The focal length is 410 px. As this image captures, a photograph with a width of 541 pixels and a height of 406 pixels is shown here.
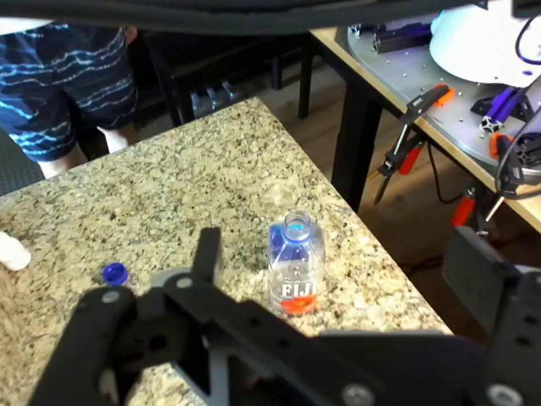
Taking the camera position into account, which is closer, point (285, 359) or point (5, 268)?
point (285, 359)

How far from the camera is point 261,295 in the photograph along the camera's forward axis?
1.828 ft

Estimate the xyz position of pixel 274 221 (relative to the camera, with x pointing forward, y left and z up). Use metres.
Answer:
(0.621, -0.006, -0.027)

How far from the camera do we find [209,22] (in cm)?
43.1

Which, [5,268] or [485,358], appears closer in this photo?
[485,358]

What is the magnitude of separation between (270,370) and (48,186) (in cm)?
69.0

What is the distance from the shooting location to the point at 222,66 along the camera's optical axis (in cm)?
148.7

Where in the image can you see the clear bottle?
[297,270]

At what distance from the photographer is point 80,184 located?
0.66m

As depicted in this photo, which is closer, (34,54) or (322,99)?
(34,54)

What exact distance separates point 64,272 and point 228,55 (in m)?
1.10

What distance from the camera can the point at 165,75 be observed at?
1453 millimetres

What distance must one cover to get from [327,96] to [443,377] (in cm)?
205.2

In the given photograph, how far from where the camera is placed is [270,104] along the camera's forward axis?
202.3 centimetres

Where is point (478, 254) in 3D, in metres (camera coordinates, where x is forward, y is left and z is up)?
(0.138, -0.068, -0.017)

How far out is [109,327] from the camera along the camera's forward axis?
0.308 feet

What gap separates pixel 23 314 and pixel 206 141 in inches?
14.83

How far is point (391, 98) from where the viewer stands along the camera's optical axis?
672mm
